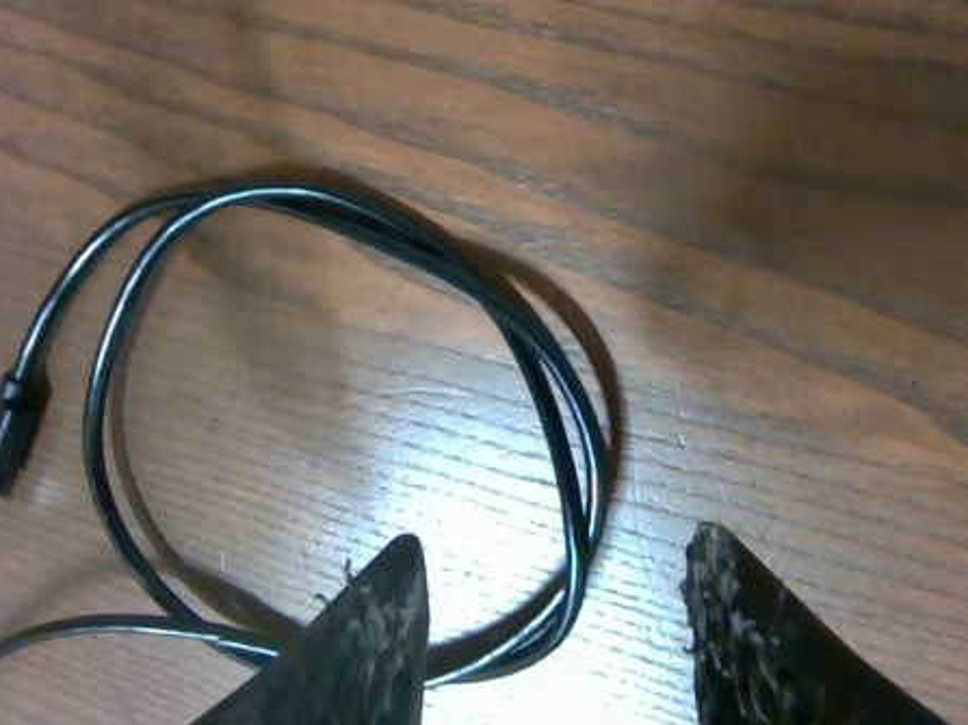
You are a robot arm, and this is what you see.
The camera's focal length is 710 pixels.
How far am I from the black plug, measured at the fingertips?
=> 16.9 centimetres.
